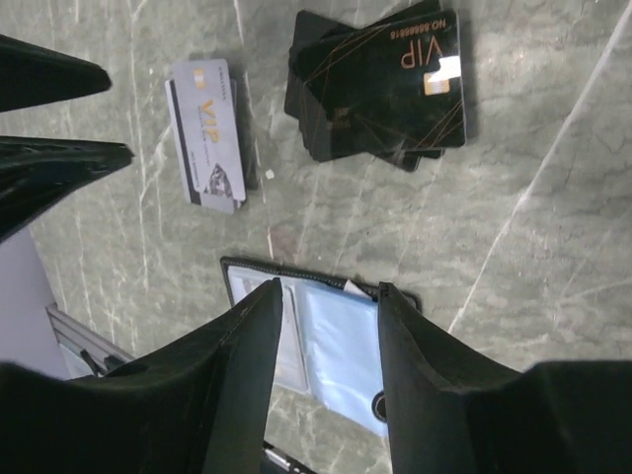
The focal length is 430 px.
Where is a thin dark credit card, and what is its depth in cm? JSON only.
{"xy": [380, 73], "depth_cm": 19.2}
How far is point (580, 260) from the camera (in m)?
0.176
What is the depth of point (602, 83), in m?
0.151
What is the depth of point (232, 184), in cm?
27.8
